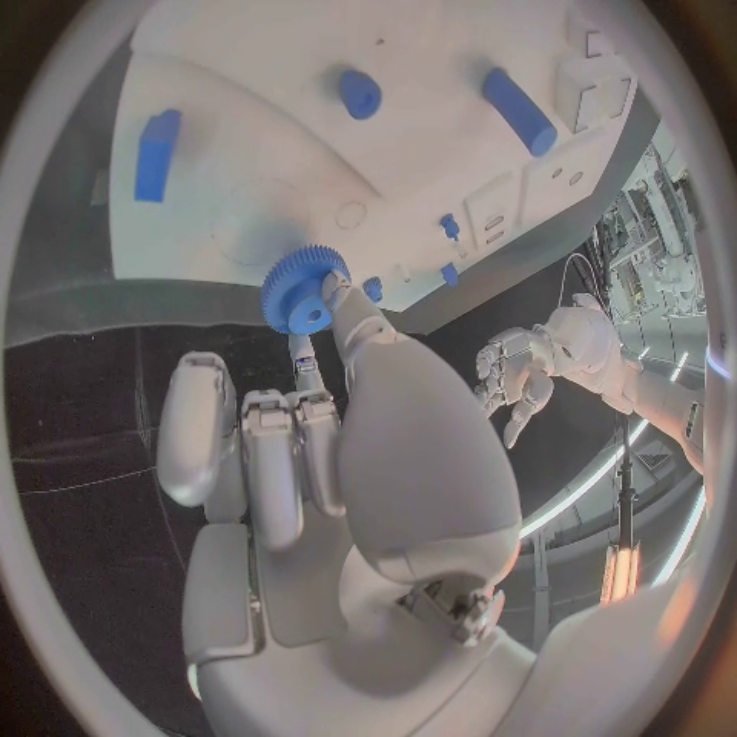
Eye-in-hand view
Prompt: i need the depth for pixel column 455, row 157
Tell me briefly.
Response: About 10.1 centimeters.

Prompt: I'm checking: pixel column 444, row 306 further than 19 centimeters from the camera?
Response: yes

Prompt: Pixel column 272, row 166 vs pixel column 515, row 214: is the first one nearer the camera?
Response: yes

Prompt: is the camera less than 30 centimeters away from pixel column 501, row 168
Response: yes

